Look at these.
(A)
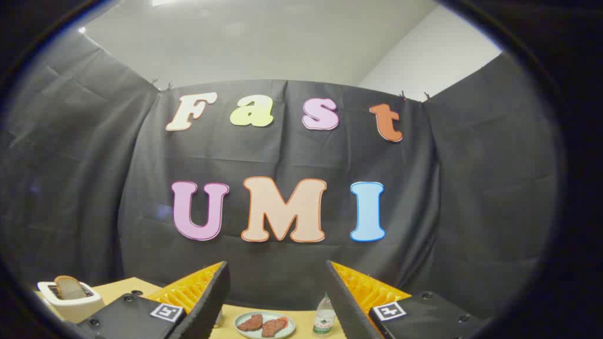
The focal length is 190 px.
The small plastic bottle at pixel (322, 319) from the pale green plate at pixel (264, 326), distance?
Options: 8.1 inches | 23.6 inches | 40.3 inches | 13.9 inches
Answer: 8.1 inches
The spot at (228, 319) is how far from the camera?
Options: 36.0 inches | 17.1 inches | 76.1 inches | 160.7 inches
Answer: 17.1 inches
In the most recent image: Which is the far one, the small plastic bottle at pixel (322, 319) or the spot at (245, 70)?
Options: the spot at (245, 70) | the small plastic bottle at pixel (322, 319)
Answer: the spot at (245, 70)
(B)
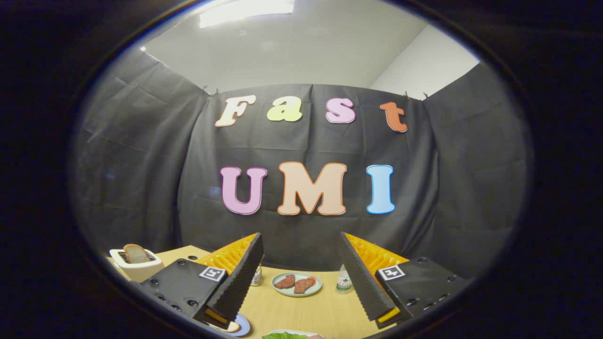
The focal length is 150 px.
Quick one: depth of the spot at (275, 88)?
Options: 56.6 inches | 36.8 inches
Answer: 36.8 inches
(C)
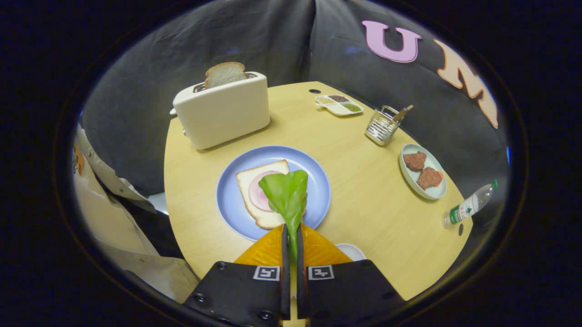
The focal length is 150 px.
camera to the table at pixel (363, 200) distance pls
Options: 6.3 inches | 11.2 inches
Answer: 11.2 inches
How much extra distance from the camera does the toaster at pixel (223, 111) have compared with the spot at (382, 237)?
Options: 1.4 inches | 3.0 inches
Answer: 1.4 inches
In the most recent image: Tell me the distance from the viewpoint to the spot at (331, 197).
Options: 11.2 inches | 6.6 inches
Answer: 11.2 inches
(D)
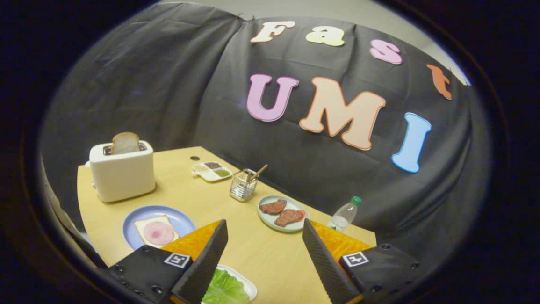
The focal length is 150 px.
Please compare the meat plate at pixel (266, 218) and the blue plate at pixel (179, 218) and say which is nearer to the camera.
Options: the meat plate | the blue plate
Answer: the blue plate
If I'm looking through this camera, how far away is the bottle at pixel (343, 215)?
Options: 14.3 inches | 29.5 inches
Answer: 14.3 inches
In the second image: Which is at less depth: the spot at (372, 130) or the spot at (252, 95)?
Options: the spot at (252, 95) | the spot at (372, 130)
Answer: the spot at (372, 130)
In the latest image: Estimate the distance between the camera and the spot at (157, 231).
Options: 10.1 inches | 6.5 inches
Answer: 10.1 inches
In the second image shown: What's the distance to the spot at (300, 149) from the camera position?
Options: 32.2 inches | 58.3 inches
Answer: 32.2 inches
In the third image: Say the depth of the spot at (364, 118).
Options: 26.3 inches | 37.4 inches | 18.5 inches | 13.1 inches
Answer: 18.5 inches
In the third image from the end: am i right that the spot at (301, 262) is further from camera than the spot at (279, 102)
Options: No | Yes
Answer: No
